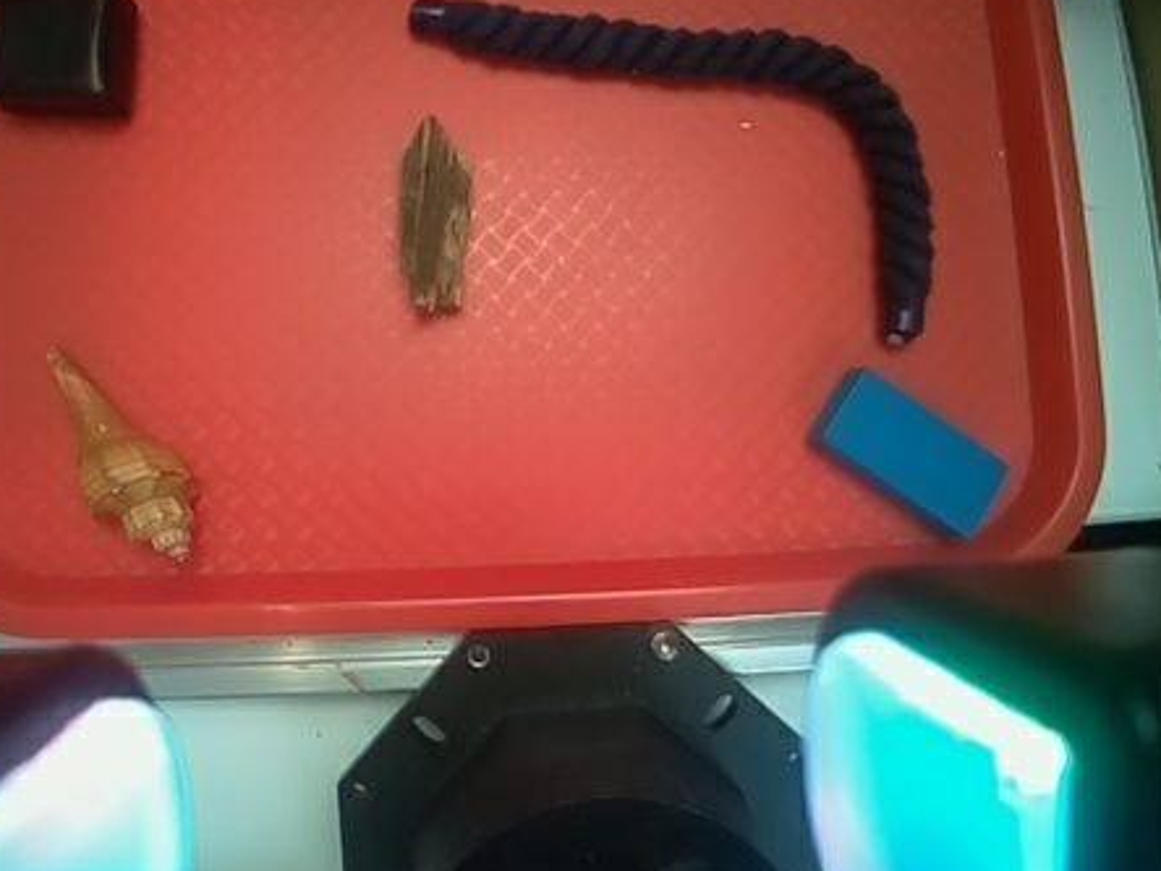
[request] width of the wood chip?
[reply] 2.4cm, roughly.
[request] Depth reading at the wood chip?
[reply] 28.2cm from the camera.
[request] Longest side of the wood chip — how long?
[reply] Roughly 6.4cm.
